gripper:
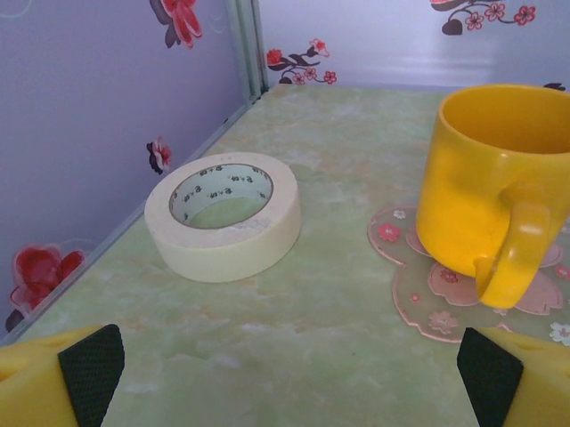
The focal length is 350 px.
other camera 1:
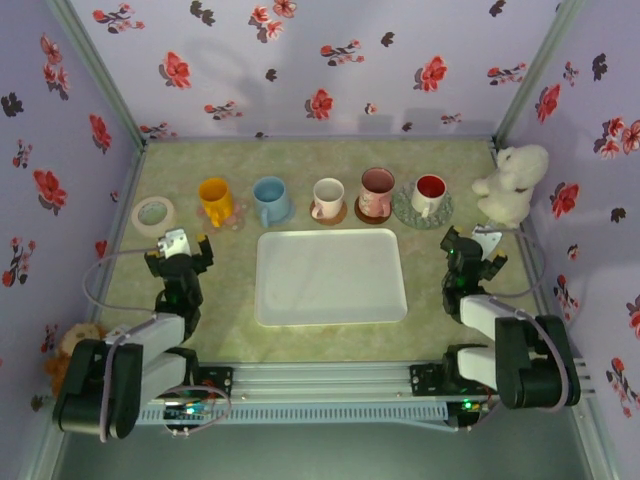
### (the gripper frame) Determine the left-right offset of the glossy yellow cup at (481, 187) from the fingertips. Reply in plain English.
95 millimetres to the right, roughly.

